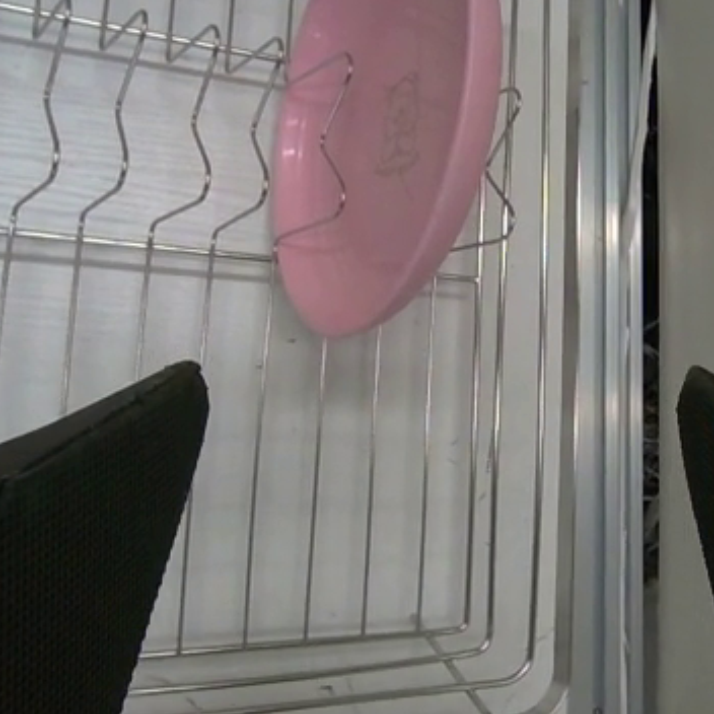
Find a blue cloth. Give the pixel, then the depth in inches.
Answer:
I can't see the blue cloth here.
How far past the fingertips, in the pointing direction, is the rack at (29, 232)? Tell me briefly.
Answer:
Something like 7.2 in.
